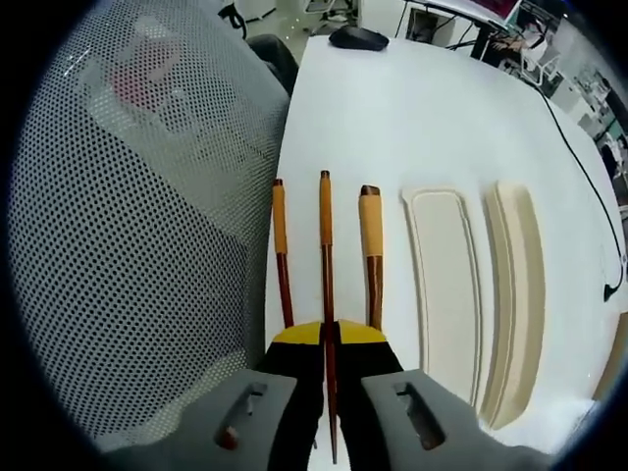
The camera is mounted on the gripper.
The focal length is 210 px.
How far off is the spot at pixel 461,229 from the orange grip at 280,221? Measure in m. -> Around 0.147 metres
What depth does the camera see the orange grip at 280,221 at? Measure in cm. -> Around 15.5 centimetres
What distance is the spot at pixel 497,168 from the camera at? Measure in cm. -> Around 15.9 centimetres
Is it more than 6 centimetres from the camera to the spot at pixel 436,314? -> Yes
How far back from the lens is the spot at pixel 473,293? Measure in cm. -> Around 12.7 centimetres
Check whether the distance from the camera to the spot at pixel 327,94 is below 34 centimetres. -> Yes
